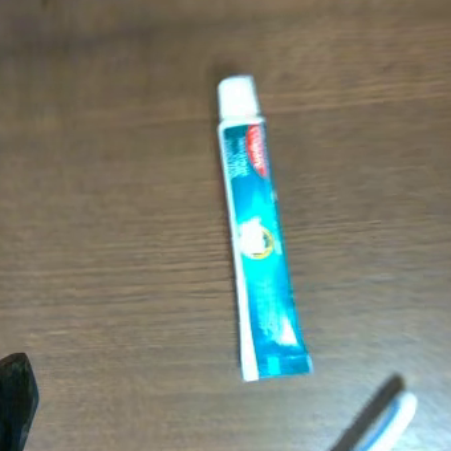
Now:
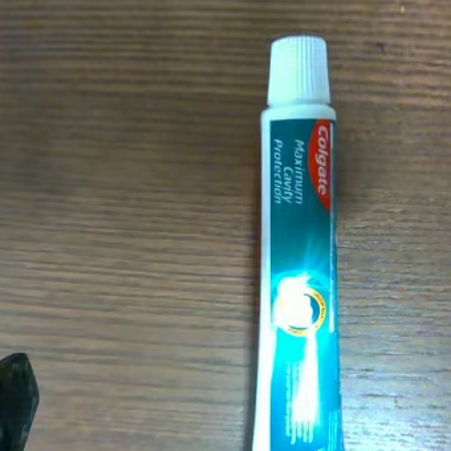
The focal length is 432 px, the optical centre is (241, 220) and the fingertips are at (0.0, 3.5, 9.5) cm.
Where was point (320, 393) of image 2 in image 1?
[278, 297]
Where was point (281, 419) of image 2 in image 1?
[256, 317]
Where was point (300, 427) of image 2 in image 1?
[269, 322]
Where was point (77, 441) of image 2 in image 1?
[126, 357]
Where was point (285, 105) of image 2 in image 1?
[232, 118]
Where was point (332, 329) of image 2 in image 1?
[280, 253]
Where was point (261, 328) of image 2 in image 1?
[235, 259]
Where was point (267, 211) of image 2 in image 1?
[228, 184]
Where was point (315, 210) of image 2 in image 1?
[256, 178]
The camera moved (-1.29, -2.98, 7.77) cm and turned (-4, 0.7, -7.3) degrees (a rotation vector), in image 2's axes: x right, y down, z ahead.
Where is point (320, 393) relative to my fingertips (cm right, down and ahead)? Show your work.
In image 1: (278, 297)
Lens distortion: small
Corrected for the turn = (278, 297) rotated by (4, -0.7, 7.3) degrees = (264, 270)
Shift in y = 270 - 393 = -123 px
Pixels from centre = 270 - 220 = 50 px
Depth = (focal length · move down - pixels from centre · move ahead) / shift = (432 · (-2.98) - 50 · 7.77) / (-123) = (-1287.36 - 388.5) / (-123) = -1675.86 / (-123) = 13.6 cm
Right of the camera = (x - centre x) · depth / focal length = (320 - 241) · 13.6 / 432 = 2.5 cm
Down from the camera = (y - centre y) · depth / focal length = (393 - 220) · 13.6 / 432 = 5.4 cm
Offset = (right, down, depth) - fingertips = (2.5, 5.4, 13.6) - (0.0, 3.5, 9.5) = (2.5, 1.9, 4.1) cm
Between the fingers? no
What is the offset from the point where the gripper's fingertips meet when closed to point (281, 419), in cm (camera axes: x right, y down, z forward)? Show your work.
In image 1: (256, 317)
Lens distortion: small
Corrected for the turn = (256, 317) rotated by (4, -0.7, 7.3) degrees = (240, 287)
Shift in y = 287 - 419 = -132 px
Pixels from centre = 287 - 220 = 67 px
Depth = (focal length · move down - pixels from centre · move ahead) / shift = (432 · (-2.98) - 67 · 7.77) / (-132) = (-1287.36 - 520.59) / (-132) = -1807.95 / (-132) = 13.7 cm
Right of the camera = (x - centre x) · depth / focal length = (281 - 241) · 13.7 / 432 = 1.3 cm
Down from the camera = (y - centre y) · depth / focal length = (419 - 220) · 13.7 / 432 = 6.3 cm
Offset = (right, down, depth) - fingertips = (1.3, 6.3, 13.7) - (0.0, 3.5, 9.5) = (1.3, 2.8, 4.2) cm
Between the fingers? no
